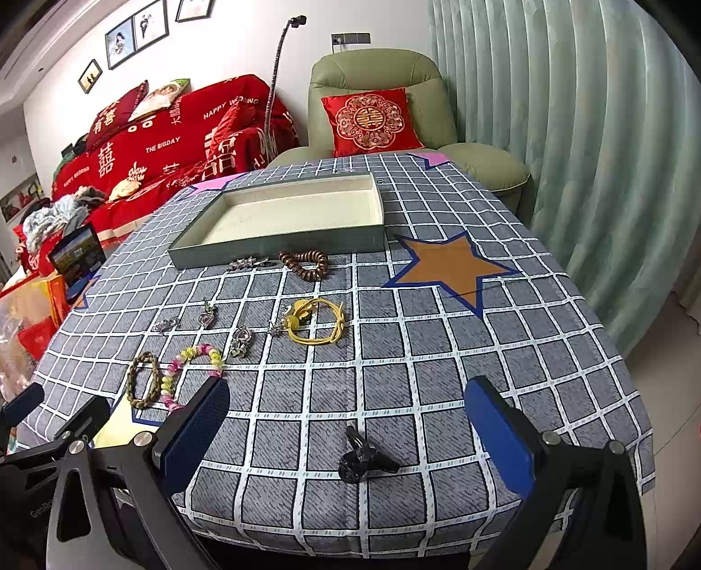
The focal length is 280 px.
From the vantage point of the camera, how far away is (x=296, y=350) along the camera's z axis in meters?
0.227

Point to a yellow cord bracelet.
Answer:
[314,323]

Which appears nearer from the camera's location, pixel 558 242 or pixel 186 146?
pixel 558 242

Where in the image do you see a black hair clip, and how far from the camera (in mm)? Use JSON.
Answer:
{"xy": [362, 455], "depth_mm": 143}

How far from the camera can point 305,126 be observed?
64.61 inches

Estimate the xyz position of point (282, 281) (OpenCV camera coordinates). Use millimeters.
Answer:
(-75, -4, 301)

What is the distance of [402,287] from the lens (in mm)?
278

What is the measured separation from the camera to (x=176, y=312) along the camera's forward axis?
277 millimetres

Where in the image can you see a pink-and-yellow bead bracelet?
(192, 366)

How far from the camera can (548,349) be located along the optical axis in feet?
0.657

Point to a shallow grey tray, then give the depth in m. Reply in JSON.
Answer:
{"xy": [281, 246], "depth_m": 0.322}

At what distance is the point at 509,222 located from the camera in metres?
0.374

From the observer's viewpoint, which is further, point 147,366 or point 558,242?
point 558,242

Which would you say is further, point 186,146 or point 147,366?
point 186,146

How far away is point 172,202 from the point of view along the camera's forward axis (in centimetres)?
60.9

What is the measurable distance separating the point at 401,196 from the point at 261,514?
0.469 metres

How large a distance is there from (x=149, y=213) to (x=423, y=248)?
1406 mm

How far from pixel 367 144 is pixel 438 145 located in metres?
0.399

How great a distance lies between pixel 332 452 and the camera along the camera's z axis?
0.525 feet

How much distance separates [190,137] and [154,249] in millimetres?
1533

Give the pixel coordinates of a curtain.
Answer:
[602, 149]

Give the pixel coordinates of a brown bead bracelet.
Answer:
(307,265)

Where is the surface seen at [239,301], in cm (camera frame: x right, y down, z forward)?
(-11.9, 1.7, 28.2)
